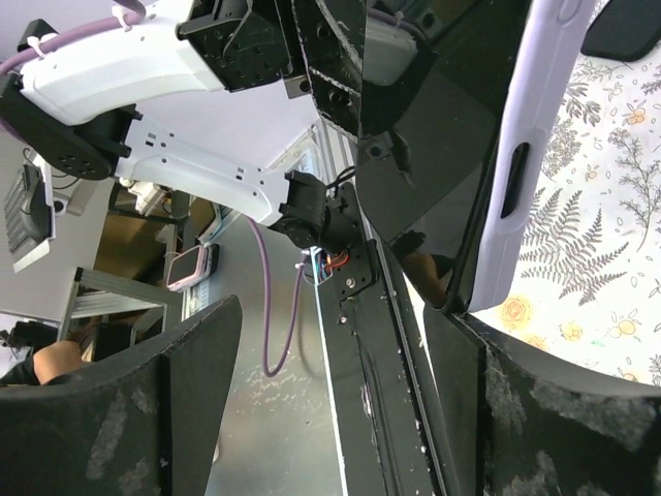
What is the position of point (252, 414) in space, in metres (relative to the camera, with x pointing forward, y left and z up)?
(0.669, 0.136, -0.270)

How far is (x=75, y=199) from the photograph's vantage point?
825 mm

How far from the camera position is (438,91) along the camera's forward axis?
94mm

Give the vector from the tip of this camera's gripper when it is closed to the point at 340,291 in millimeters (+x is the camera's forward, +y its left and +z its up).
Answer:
(458, -10, -40)

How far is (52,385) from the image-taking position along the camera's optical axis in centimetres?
6.9

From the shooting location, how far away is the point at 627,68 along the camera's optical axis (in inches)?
16.40

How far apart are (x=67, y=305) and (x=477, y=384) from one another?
8.031 feet

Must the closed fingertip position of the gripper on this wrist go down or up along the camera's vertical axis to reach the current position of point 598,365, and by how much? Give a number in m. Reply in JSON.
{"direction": "down", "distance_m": 0.080}

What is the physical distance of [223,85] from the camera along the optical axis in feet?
1.02

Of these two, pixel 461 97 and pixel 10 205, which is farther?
pixel 10 205

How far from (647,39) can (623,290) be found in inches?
10.15

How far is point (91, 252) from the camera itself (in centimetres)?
226.9

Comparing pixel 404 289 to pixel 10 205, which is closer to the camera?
pixel 404 289

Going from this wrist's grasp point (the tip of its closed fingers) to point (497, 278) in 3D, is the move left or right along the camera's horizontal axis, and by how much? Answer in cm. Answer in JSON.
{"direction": "right", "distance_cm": 4.6}

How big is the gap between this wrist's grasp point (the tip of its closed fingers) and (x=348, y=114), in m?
0.10

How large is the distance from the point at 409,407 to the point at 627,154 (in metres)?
0.35

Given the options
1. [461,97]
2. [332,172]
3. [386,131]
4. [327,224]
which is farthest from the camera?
[332,172]

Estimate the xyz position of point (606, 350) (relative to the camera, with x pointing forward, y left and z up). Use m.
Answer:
(0.351, -0.239, -0.086)

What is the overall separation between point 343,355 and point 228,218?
1.717 ft

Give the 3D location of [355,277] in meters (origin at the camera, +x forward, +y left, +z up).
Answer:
(0.592, -0.031, -0.037)

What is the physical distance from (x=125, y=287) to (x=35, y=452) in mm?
2569

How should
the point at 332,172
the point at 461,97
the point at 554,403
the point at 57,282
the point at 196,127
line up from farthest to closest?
1. the point at 57,282
2. the point at 196,127
3. the point at 332,172
4. the point at 461,97
5. the point at 554,403

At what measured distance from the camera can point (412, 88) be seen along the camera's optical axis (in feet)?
0.34

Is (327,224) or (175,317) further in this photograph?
(175,317)

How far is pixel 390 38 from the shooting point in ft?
0.36

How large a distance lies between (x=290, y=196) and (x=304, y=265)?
0.19m

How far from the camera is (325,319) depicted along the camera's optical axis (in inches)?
24.20
